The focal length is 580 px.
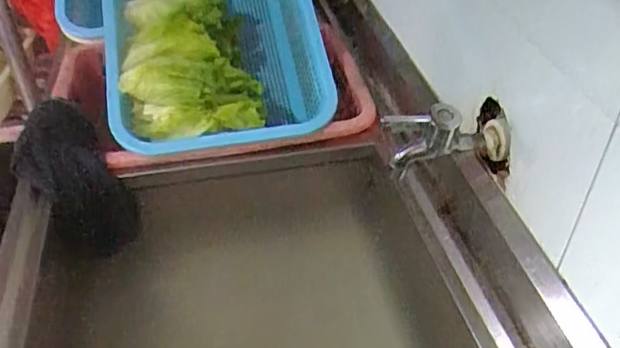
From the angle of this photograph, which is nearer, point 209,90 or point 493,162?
point 493,162

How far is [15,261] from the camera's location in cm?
80.5

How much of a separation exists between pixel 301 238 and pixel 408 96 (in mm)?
283

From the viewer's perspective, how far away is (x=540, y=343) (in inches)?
20.49

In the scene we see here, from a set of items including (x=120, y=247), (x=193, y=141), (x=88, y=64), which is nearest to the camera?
(x=193, y=141)

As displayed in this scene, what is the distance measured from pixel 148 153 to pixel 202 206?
0.116m

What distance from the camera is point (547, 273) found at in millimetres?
486

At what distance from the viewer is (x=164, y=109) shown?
74.3 centimetres

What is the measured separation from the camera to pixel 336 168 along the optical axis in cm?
80.4

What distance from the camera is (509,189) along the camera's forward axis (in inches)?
21.35

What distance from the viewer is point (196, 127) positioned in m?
0.733

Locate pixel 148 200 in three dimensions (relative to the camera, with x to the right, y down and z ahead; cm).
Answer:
(-21.6, 3.5, 77.2)

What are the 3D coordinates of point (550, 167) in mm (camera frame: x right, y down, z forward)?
(217, -6, 522)

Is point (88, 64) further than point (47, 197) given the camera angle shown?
Yes

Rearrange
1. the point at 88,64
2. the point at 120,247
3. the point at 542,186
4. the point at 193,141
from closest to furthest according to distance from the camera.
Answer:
the point at 542,186, the point at 193,141, the point at 120,247, the point at 88,64

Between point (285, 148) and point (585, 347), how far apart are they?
17.05 inches

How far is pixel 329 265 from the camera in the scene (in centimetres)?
86.3

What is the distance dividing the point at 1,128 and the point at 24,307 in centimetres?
49.7

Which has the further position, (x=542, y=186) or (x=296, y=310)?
(x=296, y=310)

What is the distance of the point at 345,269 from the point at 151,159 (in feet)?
1.075

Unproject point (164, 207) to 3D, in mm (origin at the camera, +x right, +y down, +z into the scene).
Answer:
(-198, 46, 784)

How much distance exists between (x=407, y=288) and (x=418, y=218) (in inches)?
6.97

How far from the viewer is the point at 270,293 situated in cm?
87.6
